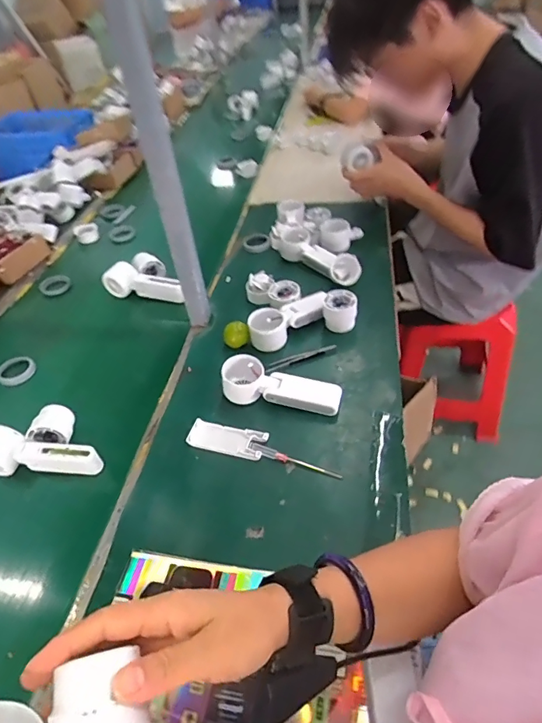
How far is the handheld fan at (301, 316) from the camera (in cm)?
73.8
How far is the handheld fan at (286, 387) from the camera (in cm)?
63.9
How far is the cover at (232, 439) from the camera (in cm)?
61.0
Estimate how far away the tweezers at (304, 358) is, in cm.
69.9
